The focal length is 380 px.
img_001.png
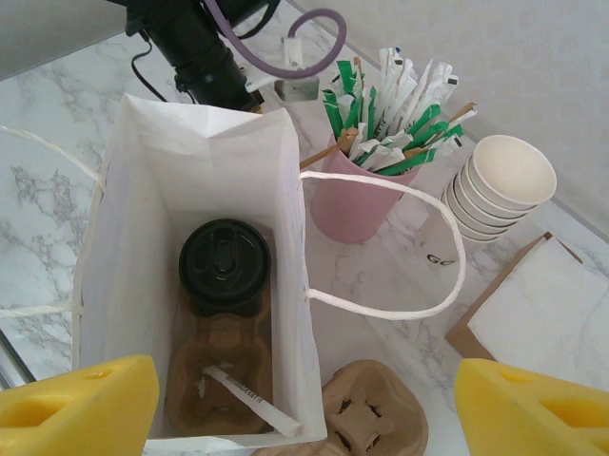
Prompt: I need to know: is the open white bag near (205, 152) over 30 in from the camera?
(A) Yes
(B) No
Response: (B) No

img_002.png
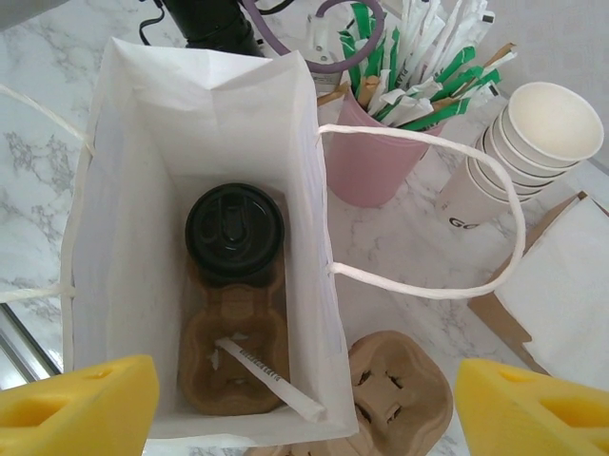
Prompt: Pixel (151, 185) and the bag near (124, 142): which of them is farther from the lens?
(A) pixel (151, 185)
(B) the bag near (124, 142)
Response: (A) pixel (151, 185)

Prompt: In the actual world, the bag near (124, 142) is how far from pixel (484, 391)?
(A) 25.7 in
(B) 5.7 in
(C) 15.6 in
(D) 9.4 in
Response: (D) 9.4 in

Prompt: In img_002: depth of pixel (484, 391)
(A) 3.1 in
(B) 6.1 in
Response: (A) 3.1 in

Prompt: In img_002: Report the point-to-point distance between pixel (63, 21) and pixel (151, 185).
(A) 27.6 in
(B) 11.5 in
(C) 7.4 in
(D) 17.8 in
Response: (D) 17.8 in

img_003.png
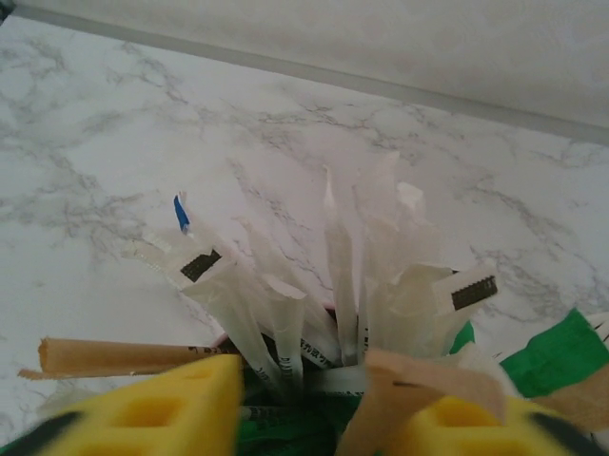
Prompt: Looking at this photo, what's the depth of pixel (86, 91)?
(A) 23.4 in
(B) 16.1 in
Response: (B) 16.1 in

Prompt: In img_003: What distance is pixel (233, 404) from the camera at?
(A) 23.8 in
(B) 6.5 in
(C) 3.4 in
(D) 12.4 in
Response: (C) 3.4 in

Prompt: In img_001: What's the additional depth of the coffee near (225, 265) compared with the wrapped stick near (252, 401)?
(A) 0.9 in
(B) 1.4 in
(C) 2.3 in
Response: (C) 2.3 in

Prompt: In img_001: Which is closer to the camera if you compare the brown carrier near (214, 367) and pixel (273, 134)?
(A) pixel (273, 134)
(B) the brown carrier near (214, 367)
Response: (A) pixel (273, 134)

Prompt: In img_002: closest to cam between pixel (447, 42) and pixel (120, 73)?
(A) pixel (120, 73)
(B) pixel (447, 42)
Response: (A) pixel (120, 73)

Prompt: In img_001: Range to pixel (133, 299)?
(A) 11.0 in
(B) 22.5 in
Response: (A) 11.0 in

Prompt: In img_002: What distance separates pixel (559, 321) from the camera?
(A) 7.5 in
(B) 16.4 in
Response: (B) 16.4 in

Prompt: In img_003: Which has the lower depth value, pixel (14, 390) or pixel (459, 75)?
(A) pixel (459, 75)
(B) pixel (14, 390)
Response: (B) pixel (14, 390)

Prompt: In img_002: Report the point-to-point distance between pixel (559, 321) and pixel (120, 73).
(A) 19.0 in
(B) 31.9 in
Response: (A) 19.0 in

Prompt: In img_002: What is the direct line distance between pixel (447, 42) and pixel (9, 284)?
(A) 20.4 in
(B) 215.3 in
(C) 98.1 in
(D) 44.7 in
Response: (A) 20.4 in

